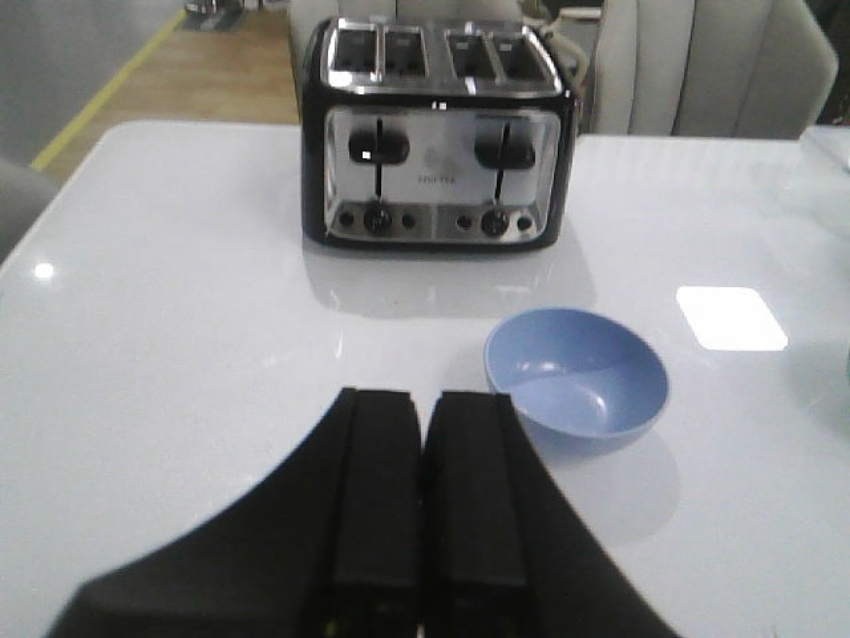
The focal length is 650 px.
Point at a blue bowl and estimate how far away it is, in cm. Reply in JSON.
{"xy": [579, 378], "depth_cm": 53.5}
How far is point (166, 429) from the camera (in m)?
0.481
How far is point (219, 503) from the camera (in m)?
0.436
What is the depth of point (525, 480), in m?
0.090
